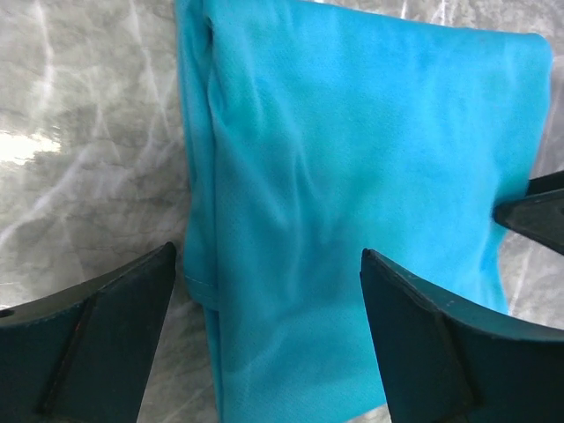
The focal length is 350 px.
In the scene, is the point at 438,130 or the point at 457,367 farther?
the point at 438,130

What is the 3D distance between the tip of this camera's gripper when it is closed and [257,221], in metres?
0.015

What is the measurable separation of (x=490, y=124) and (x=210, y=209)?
18.2 cm

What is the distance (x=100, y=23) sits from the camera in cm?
13.1

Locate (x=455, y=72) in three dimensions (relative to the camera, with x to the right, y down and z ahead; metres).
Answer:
(0.100, -0.081, 0.195)

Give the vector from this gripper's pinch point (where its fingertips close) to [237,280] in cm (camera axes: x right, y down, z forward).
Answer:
(-1.3, 1.1, -0.1)

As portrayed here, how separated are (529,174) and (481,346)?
0.225m

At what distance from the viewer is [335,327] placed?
0.176 metres

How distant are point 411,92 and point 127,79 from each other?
139 mm

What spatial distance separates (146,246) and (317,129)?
9.4cm

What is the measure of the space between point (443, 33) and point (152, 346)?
214 mm

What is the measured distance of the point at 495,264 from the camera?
24.9 cm

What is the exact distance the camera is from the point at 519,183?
0.760ft

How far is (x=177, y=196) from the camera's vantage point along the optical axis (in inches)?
6.00

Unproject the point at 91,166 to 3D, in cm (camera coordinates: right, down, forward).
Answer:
(-7.5, -1.9, 13.5)

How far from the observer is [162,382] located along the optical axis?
158 millimetres

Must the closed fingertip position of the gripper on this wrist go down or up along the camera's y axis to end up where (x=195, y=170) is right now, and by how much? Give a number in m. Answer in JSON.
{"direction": "up", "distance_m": 0.037}

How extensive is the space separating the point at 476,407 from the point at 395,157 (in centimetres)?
13.6

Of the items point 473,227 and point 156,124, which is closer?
point 156,124

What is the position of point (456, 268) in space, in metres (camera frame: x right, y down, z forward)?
(0.110, 0.034, 0.215)

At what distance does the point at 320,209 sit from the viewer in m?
0.167

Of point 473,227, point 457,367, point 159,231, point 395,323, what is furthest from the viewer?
point 473,227

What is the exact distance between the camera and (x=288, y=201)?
0.516 feet

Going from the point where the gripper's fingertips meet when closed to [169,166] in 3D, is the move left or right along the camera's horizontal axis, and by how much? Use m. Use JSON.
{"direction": "left", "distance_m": 0.042}

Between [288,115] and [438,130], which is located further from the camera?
[438,130]

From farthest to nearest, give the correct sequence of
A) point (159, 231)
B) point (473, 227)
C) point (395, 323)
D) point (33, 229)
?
point (473, 227)
point (159, 231)
point (33, 229)
point (395, 323)

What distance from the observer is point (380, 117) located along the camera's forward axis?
17.5 centimetres
